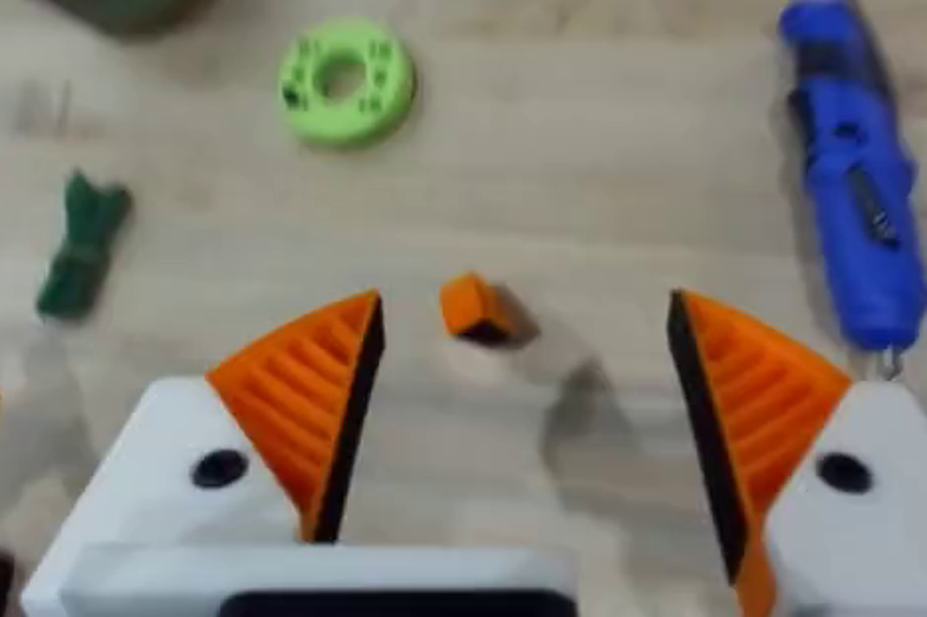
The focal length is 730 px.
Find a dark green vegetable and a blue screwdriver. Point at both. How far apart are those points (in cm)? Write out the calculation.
Dark green vegetable: at (80, 243), depth ≈ 48.1 cm
Blue screwdriver: at (854, 199), depth ≈ 37.3 cm
Gap across the image ≈ 46.3 cm
Depth gap = 48.1 − 37.3 = 10.8 cm
Straight-line distance = √(gap across the image² + depth gap²) = √(46.3² + 10.8²) = 47.5 cm
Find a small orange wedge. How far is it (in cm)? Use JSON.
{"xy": [479, 306], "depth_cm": 35.9}
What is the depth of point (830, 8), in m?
0.406
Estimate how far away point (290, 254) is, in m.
0.472
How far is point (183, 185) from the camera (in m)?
0.499
